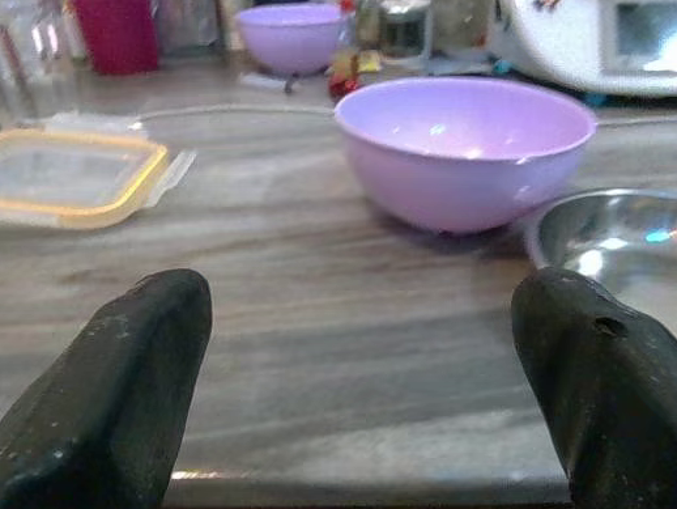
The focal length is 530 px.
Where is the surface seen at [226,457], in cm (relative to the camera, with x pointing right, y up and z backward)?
(-3.8, -7.0, -17.9)

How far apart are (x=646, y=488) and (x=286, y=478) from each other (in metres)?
0.131

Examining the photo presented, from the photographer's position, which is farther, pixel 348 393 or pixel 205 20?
pixel 205 20

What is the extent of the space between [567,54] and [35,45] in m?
0.449

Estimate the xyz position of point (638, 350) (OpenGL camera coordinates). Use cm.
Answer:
(3.8, -1.2, -6.8)

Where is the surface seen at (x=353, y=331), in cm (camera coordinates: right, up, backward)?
(0.6, -3.4, -23.3)

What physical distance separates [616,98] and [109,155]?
0.457m

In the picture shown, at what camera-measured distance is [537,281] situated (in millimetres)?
94

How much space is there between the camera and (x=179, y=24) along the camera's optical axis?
0.666 m

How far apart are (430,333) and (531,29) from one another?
0.378m

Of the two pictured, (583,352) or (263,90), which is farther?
(263,90)

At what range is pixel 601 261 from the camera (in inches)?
10.26

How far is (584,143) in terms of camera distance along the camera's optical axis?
0.252 m

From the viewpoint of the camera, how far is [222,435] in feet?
0.612

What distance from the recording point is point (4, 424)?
59 mm

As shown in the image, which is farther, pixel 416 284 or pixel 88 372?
pixel 416 284

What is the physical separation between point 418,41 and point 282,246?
432mm

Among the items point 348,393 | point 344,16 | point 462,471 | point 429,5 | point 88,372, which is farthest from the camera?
point 429,5

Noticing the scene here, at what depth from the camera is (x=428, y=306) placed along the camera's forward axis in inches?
9.74

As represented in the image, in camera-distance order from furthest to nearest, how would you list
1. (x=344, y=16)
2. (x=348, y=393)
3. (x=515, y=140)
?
(x=344, y=16) > (x=515, y=140) > (x=348, y=393)

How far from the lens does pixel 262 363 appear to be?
21.7 cm

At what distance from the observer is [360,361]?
217 millimetres

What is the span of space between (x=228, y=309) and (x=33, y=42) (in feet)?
1.017
